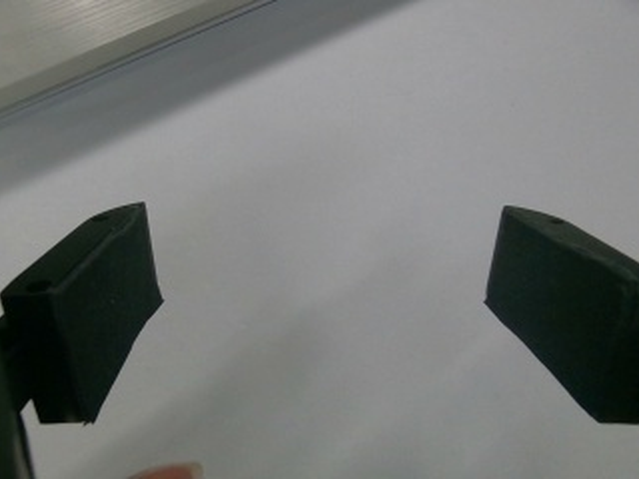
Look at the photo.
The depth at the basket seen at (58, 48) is 19.1 cm.
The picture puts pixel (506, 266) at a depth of 10.1 cm.
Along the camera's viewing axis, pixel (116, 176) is 17.3 cm out.
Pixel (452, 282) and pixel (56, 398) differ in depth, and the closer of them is pixel (56, 398).
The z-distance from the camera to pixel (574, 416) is 13.7 cm.
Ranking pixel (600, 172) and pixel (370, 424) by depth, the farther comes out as pixel (600, 172).
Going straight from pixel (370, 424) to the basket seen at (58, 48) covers 20.7 cm.
